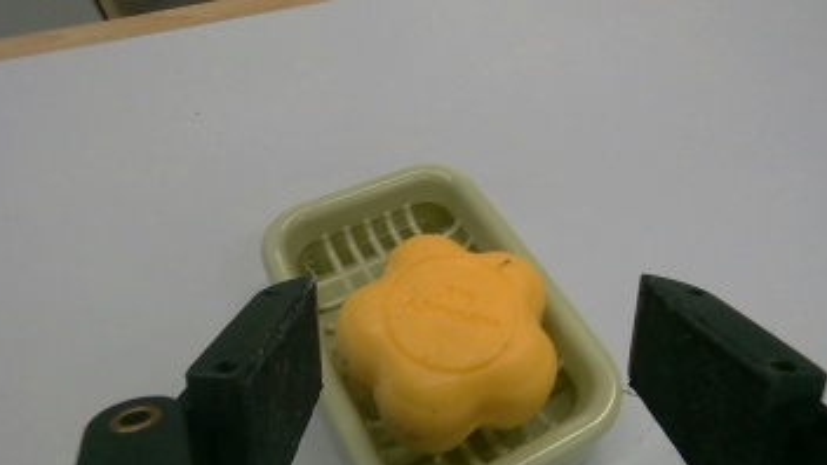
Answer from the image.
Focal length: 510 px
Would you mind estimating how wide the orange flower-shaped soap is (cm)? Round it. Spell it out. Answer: six centimetres
